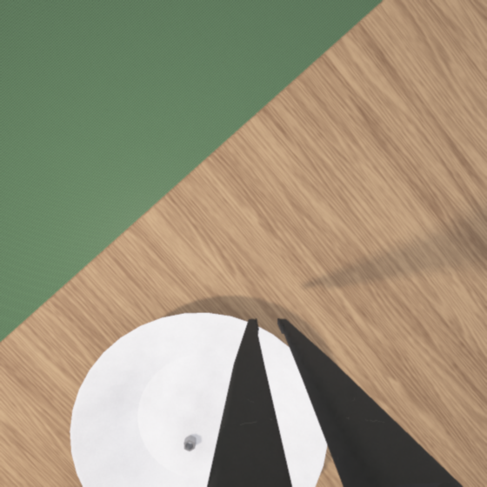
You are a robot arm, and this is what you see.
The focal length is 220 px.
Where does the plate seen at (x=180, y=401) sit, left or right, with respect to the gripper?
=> From what I can see, left.
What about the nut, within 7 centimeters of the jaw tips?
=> No.
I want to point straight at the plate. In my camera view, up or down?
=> It's down.
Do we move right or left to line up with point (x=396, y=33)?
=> Easy: right.
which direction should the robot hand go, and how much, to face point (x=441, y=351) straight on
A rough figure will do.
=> Shift it 16 centimeters right and 5 centimeters down.
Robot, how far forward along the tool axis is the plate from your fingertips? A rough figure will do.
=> 4 centimeters in the pointing direction.
